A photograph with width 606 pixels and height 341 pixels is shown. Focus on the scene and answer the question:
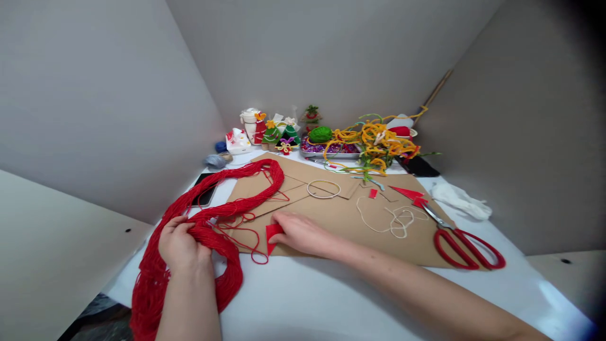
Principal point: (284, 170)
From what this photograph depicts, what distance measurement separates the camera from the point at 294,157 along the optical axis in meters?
0.57

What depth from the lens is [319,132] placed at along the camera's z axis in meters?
0.56

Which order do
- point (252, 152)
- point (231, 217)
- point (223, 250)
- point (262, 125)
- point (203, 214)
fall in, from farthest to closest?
1. point (252, 152)
2. point (262, 125)
3. point (231, 217)
4. point (203, 214)
5. point (223, 250)

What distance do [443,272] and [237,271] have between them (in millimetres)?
374

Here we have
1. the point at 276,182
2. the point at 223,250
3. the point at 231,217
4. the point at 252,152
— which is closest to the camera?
the point at 223,250

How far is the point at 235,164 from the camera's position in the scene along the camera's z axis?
560mm

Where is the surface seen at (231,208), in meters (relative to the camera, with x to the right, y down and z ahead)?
(-0.123, 0.117, 0.340)

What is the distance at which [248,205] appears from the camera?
1.199 ft

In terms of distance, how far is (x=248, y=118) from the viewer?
0.56m

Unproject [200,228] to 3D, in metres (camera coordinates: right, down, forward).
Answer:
(-0.161, 0.148, 0.281)

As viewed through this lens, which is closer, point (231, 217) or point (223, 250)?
point (223, 250)

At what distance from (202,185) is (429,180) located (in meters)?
0.67

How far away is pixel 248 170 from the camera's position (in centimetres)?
49.1

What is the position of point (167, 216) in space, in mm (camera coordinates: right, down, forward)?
(-295, 155, 370)

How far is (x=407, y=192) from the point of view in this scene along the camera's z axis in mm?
399

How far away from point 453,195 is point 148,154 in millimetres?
831

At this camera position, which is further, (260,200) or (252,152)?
(252,152)

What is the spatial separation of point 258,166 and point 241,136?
0.20 m

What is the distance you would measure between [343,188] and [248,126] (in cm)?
46.6

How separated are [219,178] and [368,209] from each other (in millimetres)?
432

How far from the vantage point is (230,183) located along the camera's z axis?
0.47m

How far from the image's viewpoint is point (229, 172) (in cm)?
47.7
